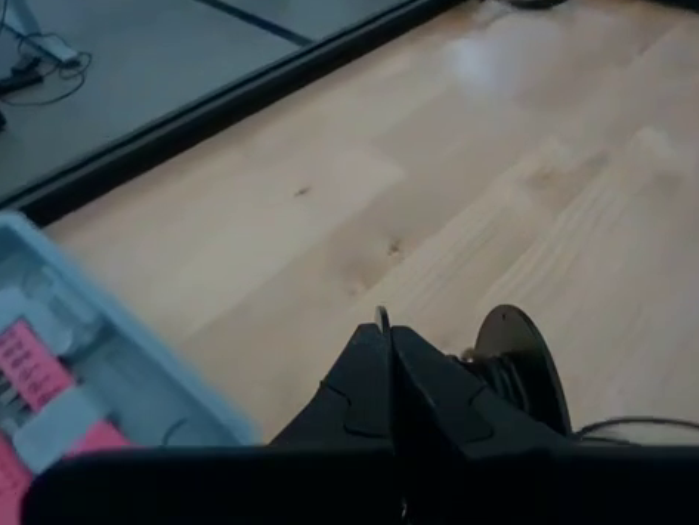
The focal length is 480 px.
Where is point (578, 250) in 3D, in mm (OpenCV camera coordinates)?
(124, -6, 258)

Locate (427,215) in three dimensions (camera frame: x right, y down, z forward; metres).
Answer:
(0.045, -0.027, 0.279)

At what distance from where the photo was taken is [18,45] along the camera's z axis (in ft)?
7.22

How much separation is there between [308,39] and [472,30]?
1.94 metres

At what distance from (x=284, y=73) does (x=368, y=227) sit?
0.519 feet

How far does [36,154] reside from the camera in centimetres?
166.7

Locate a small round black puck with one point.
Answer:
[520, 358]

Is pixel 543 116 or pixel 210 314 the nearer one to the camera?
pixel 210 314

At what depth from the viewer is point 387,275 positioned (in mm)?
250

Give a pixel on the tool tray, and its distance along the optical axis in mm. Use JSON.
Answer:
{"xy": [6, 364], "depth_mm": 201}

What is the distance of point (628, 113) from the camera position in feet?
1.12

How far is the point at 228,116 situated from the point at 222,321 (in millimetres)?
171

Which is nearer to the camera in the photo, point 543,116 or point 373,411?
point 373,411

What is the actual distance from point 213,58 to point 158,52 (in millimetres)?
274

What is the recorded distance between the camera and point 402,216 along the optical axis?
0.912ft

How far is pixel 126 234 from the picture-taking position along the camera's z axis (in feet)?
0.90

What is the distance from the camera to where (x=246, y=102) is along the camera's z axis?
34.6 cm

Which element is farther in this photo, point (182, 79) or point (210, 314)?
point (182, 79)

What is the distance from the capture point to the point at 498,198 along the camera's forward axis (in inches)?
11.24
